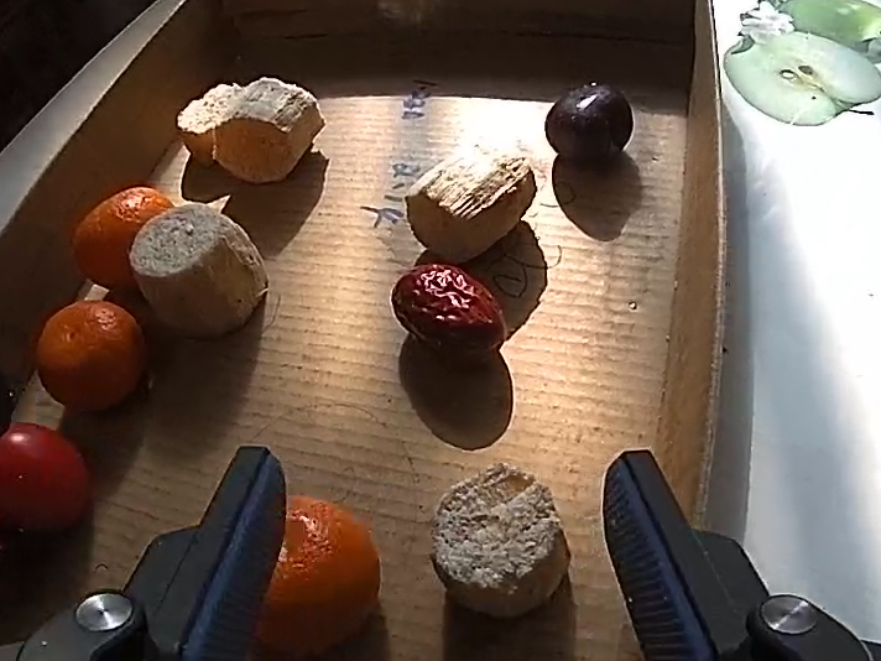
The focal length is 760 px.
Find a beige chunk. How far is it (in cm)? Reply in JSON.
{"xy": [499, 537], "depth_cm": 14.2}
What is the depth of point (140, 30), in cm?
31.1
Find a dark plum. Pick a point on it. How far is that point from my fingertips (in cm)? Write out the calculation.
Where the fingertips would meet: pixel (446, 477), depth ≈ 12.9 cm
Dark plum: pixel (589, 120), depth ≈ 21.7 cm
Forward = object depth - fingertip depth = 21.7 - 12.9 = 8.8 cm
Right of the fingertips ≈ 4.3 cm
Down from the fingertips ≈ -8.0 cm
Straight-line distance = √(forward² + right² + down²) = √(8.8² + 4.3² + (-8.0)²) = 12.6 cm
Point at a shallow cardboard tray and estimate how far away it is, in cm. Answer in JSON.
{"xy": [707, 207], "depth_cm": 17.8}
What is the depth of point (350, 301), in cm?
21.2
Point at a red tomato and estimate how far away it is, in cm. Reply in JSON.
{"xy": [35, 475], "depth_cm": 16.8}
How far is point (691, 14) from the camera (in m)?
0.251
